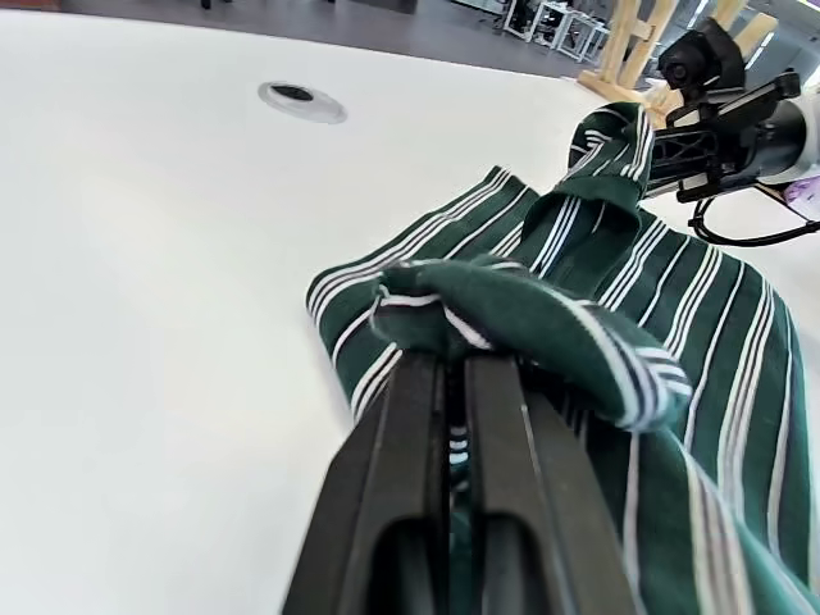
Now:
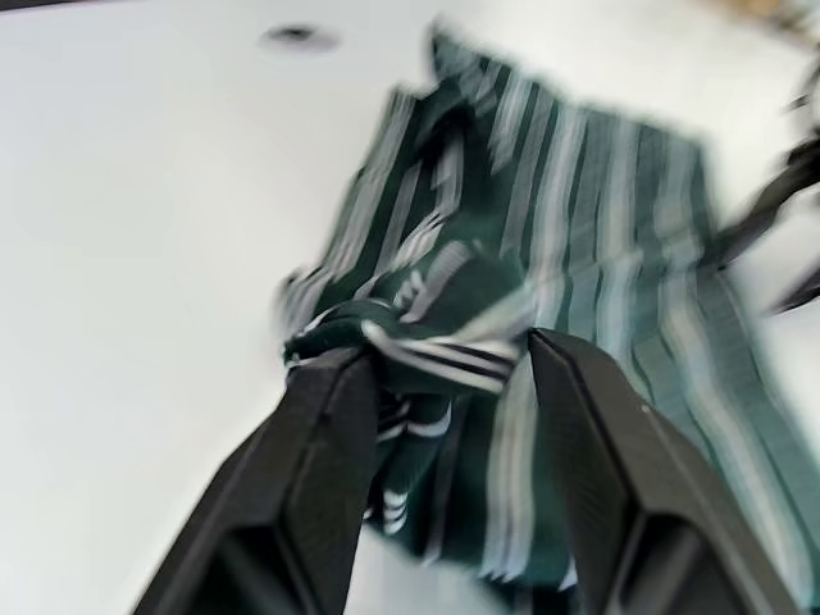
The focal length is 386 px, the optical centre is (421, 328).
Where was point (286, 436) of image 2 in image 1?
on the gripper
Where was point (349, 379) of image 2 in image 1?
on the gripper
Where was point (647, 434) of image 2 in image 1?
on the gripper
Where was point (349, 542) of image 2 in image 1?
on the gripper
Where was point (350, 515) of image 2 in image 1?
on the gripper
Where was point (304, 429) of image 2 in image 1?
on the gripper
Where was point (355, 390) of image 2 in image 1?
on the gripper
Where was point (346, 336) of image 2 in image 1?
on the gripper
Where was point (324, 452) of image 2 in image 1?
on the gripper
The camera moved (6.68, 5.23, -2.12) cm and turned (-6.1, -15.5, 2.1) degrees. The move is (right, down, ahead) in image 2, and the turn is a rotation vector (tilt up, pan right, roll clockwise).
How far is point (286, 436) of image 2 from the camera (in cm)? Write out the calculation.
Match in image 1: it moves with the camera, so can't triangulate
Estimated depth ≈ 6.2 cm
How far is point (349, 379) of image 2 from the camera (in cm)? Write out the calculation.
Match in image 1: it moves with the camera, so can't triangulate
Estimated depth ≈ 7.4 cm
